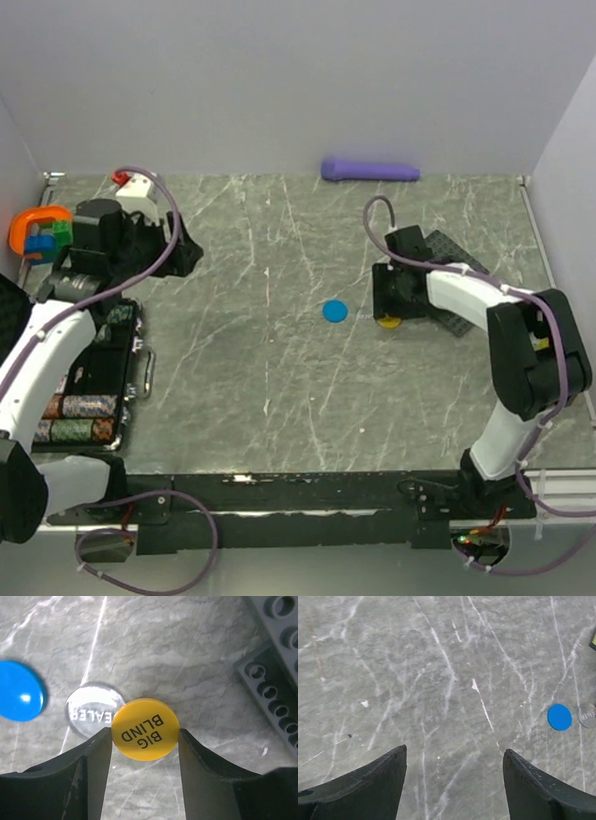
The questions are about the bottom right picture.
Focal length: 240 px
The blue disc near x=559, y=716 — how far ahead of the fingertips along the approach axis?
204 millimeters

